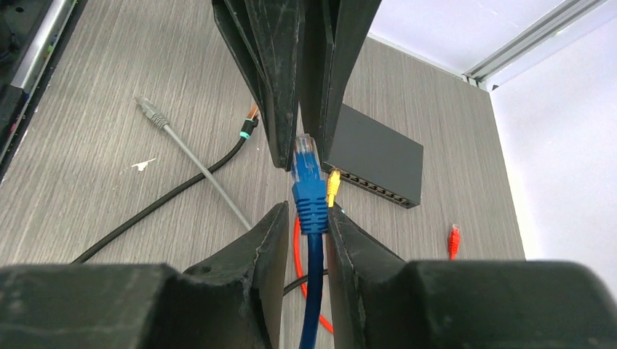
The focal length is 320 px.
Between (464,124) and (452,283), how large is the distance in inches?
24.97

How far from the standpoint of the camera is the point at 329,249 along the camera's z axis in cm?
12.3

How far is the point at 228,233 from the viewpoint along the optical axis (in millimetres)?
334

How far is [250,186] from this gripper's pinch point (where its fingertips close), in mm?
223

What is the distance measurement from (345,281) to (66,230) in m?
0.302

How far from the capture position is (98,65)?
0.335 m

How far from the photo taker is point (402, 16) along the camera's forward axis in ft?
1.940

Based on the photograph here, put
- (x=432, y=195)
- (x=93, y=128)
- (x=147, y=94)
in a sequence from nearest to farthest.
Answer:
(x=93, y=128)
(x=147, y=94)
(x=432, y=195)

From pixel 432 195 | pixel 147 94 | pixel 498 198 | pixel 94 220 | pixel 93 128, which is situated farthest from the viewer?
pixel 498 198

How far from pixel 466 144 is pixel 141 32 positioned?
1.768 feet

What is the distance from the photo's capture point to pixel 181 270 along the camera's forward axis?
0.989ft

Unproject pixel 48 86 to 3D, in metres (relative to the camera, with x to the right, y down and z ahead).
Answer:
(-0.258, -0.088, 0.307)

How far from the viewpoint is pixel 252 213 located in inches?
13.89

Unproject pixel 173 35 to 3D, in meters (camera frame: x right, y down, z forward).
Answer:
(-0.170, -0.174, 0.387)

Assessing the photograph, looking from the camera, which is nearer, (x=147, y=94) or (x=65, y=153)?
(x=65, y=153)

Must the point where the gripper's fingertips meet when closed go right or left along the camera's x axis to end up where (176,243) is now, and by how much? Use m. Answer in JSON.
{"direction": "left", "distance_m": 0.128}

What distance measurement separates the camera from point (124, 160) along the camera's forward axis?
31.4 cm

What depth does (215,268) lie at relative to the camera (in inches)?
2.91

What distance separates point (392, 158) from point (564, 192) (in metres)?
0.325

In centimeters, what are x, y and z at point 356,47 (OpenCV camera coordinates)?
(1.7, -4.7, 11.4)

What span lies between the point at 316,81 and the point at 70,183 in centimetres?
27.9

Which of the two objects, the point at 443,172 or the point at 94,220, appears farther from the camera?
the point at 443,172

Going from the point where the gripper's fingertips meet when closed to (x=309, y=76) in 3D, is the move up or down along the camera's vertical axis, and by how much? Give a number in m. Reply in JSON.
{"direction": "up", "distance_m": 0.058}

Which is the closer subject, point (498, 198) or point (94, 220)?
point (94, 220)

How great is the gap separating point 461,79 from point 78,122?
0.689 metres

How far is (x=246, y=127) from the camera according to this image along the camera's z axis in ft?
1.184

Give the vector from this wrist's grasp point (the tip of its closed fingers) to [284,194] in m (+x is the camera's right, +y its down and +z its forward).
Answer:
(-0.028, 0.006, 0.230)
